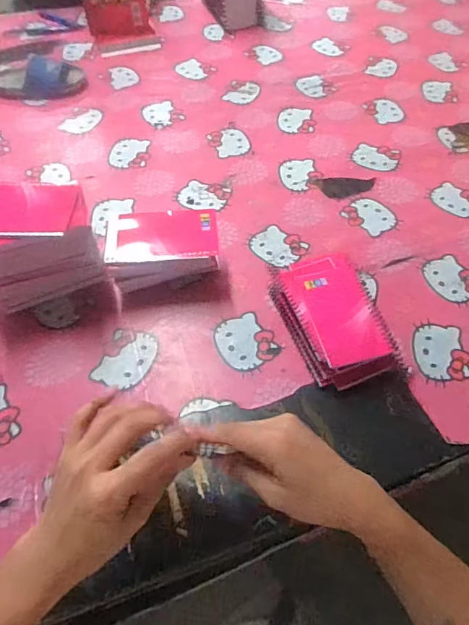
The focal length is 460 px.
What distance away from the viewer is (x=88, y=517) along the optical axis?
1.127 ft

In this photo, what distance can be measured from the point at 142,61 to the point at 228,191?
0.455m

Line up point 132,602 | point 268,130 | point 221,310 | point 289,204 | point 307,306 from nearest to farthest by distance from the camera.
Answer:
point 132,602 < point 307,306 < point 221,310 < point 289,204 < point 268,130

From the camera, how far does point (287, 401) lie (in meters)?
0.572

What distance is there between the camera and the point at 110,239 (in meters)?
0.602

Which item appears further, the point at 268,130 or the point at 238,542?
the point at 268,130

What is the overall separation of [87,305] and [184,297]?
0.134 metres

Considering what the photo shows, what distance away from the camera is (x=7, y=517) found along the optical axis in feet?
1.695

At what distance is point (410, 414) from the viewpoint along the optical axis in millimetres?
557

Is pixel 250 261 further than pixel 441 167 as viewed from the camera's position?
No

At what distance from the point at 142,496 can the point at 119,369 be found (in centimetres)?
24.6

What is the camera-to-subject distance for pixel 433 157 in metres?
0.794

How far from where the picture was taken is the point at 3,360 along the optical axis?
23.82 inches

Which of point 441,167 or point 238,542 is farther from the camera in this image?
point 441,167

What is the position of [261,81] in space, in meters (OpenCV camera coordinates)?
(0.060, -0.494, 0.925)

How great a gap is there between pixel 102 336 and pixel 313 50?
0.813 m

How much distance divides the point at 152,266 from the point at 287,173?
31.8 centimetres

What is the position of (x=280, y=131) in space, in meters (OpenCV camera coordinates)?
(0.089, -0.345, 0.835)

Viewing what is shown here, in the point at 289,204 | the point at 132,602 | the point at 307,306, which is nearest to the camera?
the point at 132,602

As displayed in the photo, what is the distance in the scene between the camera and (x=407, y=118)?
85.3cm

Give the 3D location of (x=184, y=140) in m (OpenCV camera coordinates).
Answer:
(-0.090, -0.320, 0.822)

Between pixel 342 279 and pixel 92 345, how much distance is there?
0.337m

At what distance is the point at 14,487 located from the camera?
0.530m
